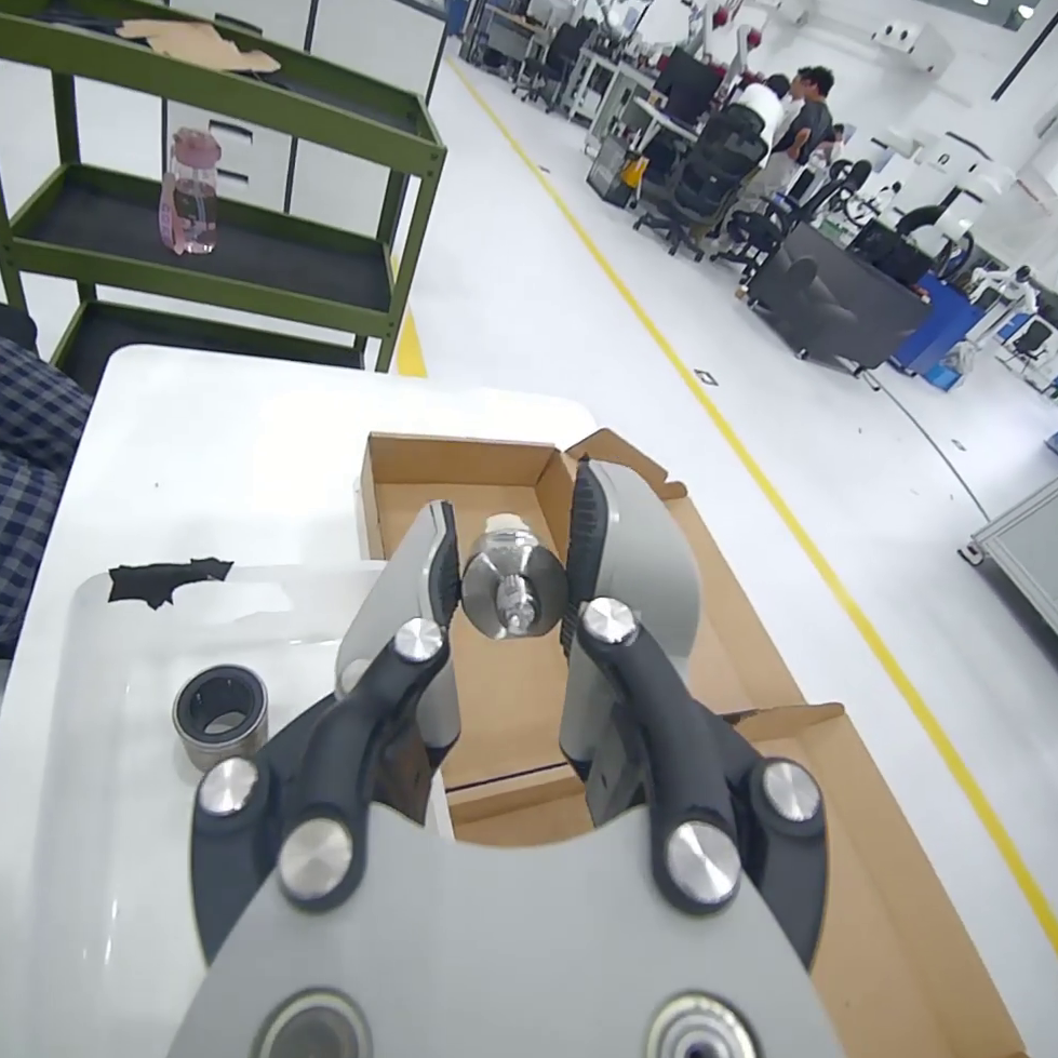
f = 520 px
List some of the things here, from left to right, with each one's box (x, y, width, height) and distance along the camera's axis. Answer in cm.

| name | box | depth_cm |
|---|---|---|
| pink water bottle | [159, 128, 63, 126] | 92.9 |
| black office chair | [515, 18, 83, 93] | 498.9 |
| black office chair | [633, 106, 136, 157] | 335.3 |
| black office chair | [710, 161, 161, 123] | 373.3 |

